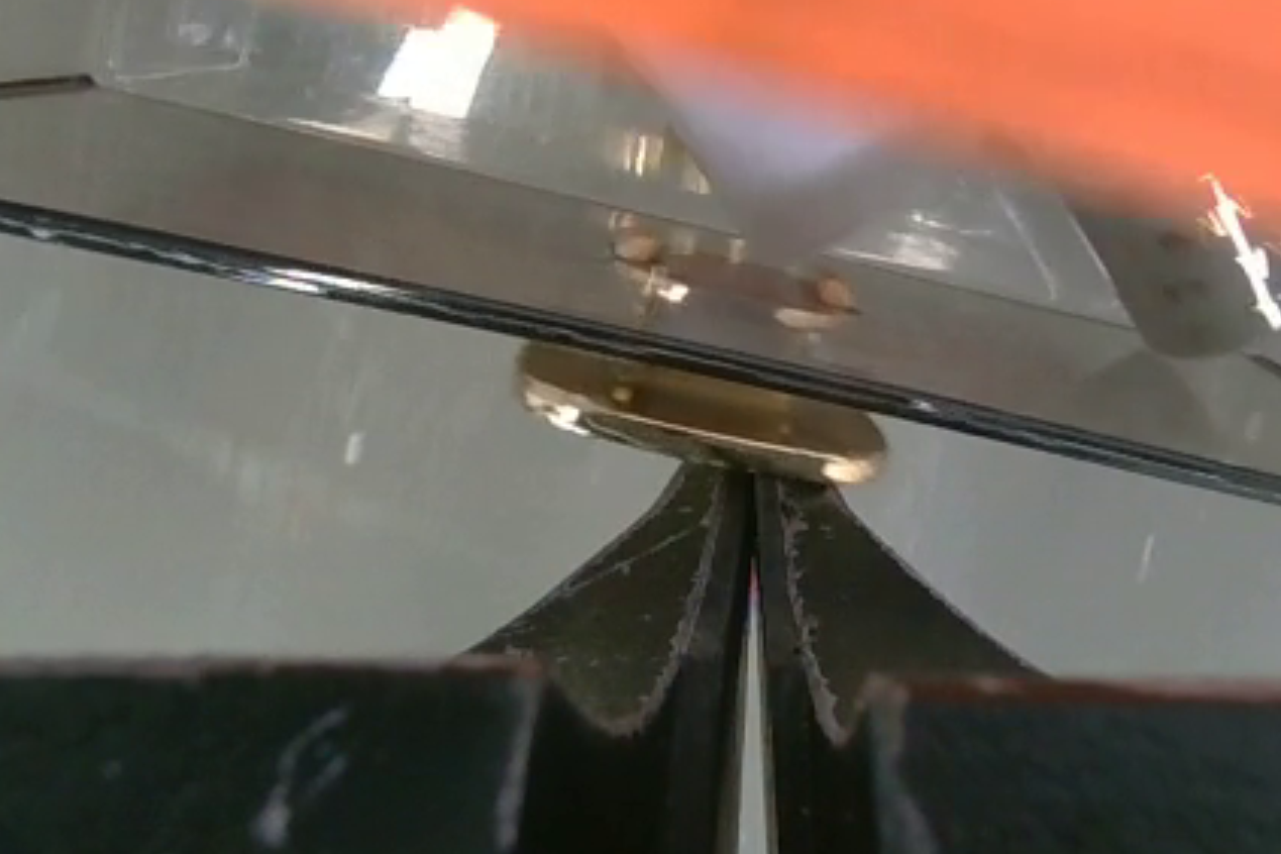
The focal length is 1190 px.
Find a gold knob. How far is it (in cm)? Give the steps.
Pixel: (695, 410)
Opposite edges: (520, 378), (884, 458)
Size in pixels = √((884 − 520)² + (458 − 378)²) = 373 px
True size ≈ 3.8 cm
Distance from the camera = focal length × true size ÷ size in pixels = 1190 × 3.8 ÷ 373 = 12.1 cm
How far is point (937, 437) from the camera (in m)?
0.250
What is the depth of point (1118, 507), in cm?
25.8
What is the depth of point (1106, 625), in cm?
26.4
